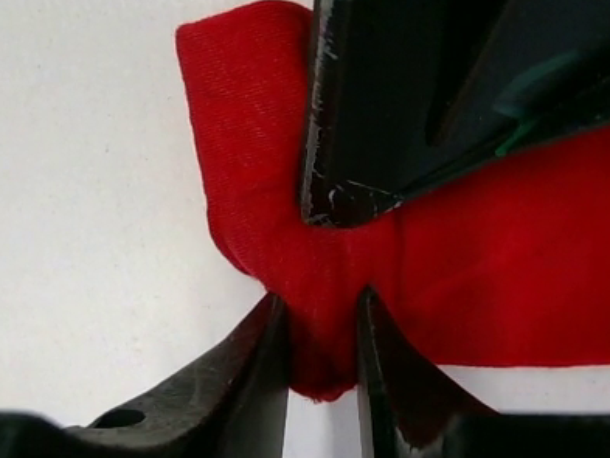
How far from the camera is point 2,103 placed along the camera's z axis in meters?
0.166

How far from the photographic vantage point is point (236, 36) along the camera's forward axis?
0.413 feet

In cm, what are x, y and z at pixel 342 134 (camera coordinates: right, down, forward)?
(0.7, -1.7, 11.0)

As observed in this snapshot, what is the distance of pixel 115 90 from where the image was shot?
159 mm

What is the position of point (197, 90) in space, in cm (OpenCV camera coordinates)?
(-2.2, -2.9, 13.0)

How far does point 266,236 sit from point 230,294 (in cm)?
4.0

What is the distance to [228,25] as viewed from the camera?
126 mm

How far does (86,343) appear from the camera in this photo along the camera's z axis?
0.603 feet

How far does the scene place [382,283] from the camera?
0.483 ft

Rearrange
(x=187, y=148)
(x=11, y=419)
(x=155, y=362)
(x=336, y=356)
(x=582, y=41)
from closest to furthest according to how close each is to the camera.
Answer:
(x=11, y=419), (x=582, y=41), (x=336, y=356), (x=187, y=148), (x=155, y=362)

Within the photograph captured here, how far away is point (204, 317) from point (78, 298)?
38mm

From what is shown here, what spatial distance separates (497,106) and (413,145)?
17mm

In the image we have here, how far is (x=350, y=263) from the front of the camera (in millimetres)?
141

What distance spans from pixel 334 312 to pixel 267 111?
0.047 meters

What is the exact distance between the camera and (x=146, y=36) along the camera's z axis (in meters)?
0.154

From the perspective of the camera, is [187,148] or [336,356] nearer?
[336,356]

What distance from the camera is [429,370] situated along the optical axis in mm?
93

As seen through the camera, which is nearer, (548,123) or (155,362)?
(548,123)

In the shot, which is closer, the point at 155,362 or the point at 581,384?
the point at 581,384

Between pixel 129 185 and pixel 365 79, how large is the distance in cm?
8.9

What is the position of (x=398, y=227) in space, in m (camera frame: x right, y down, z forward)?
(0.023, 0.000, 0.147)

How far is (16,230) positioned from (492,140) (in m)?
0.135

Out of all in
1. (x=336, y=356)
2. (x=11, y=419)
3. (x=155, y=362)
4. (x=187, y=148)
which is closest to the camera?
(x=11, y=419)
